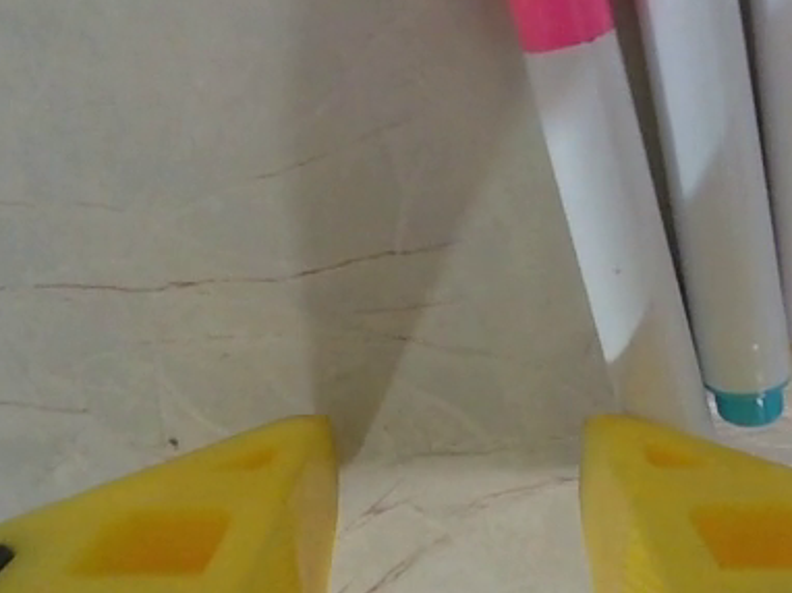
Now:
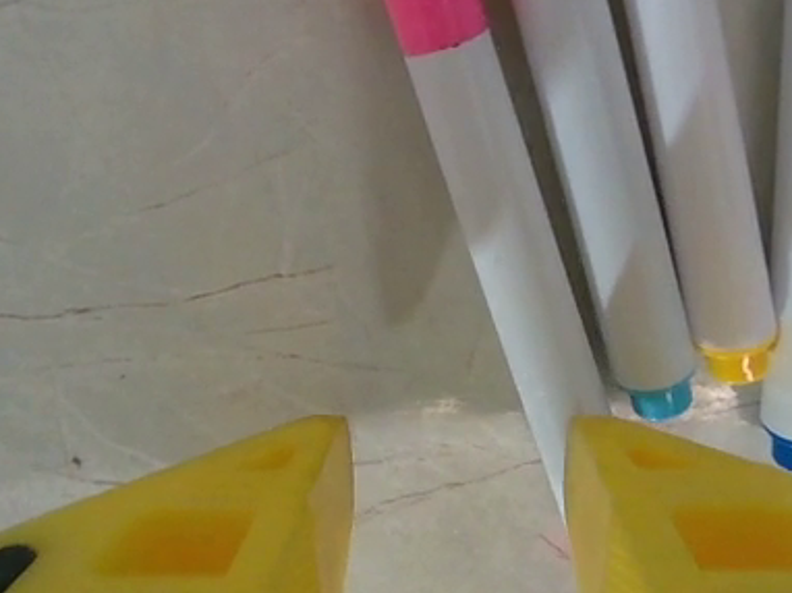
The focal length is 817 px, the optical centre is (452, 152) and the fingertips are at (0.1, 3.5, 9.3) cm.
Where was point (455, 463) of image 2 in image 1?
[565, 456]
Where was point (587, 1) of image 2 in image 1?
out of view
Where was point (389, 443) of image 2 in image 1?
[497, 433]
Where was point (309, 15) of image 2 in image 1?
out of view
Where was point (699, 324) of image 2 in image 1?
out of view
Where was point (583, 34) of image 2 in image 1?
[706, 12]
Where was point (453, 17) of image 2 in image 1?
[580, 13]
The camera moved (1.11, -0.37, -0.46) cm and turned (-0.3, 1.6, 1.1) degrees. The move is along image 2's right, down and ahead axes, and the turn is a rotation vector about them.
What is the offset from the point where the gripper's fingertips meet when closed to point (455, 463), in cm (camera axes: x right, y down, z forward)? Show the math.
In image 1: (565, 456)
Lens distortion: small
With the camera's turn undone = (565, 456) rotated by (0.3, -1.6, -1.1) degrees = (547, 448)
Disparity in x = 547 - 455 = 92 px
Pixels from centre = 547 - 452 = 95 px
Depth = (focal length · move right - pixels from centre · move ahead) / disparity = (817 · 1.11 - 95 · (-0.46)) / 92 = (906.87 - (-43.7)) / 92 = 950.57 / 92 = 10.3 cm
Right of the camera = (x - centre x) · depth / focal length = (455 - 452) · 10.3 / 817 = 0.0 cm
Down from the camera = (y - centre y) · depth / focal length = (463 - 152) · 10.3 / 817 = 3.9 cm
From the fingertips = (right, down, depth) - fingertips = (0.0, 3.9, 10.3) - (0.1, 3.5, 9.3) = (-0.1, 0.4, 1.0) cm
Is that point where the fingertips would close? maybe
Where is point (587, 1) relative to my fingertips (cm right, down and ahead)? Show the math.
In image 1: out of view, so can't triangulate
Estimated depth ≈ 8.3 cm
Right of the camera = (x - centre x) · depth / focal length = (587 - 452) · 8.3 / 817 = 1.4 cm
Down from the camera = (y - centre y) · depth / focal length = (1 - 152) · 8.3 / 817 = -1.5 cm
From the fingertips = (right, down, depth) - fingertips = (1.4, -1.5, 8.3) - (0.1, 3.5, 9.3) = (1.3, -5.0, -1.0) cm
Is that point where the fingertips would close? no
